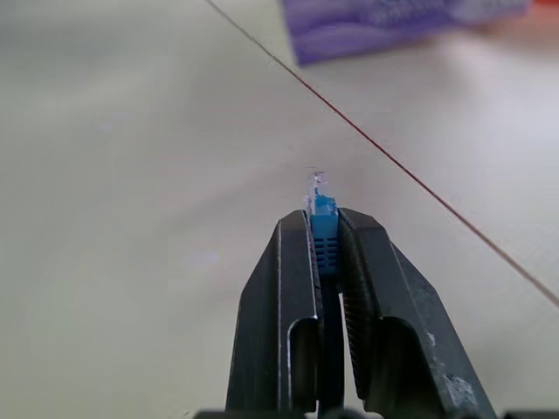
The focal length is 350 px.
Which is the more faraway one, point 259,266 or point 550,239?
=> point 550,239
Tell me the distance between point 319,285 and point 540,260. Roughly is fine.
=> approximately 6 in
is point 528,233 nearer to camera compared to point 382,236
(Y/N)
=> N
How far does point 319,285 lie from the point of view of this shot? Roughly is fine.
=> approximately 3 in
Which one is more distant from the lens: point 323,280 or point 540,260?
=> point 540,260
